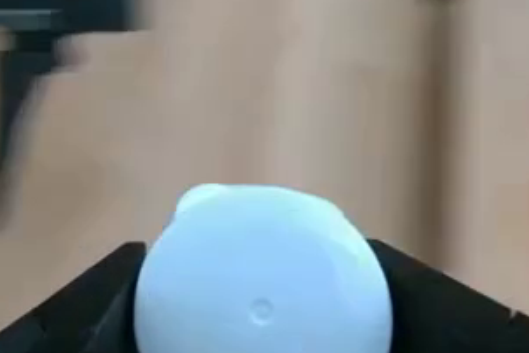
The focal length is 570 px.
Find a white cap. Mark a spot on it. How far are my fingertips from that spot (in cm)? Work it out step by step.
Where the fingertips would meet: at (247, 260), depth ≈ 10.9 cm
White cap: at (262, 290), depth ≈ 8.2 cm
Forward = object depth - fingertip depth = 8.2 - 10.9 = -2.7 cm
Right of the fingertips ≈ 0.0 cm
Down from the fingertips ≈ 0.0 cm
Distance = √(forward² + right² + down²) = √((-2.7)² + 0.0² + 0.0²) = 2.7 cm
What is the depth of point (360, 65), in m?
0.376
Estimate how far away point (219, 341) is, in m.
0.081
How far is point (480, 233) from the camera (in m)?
0.306
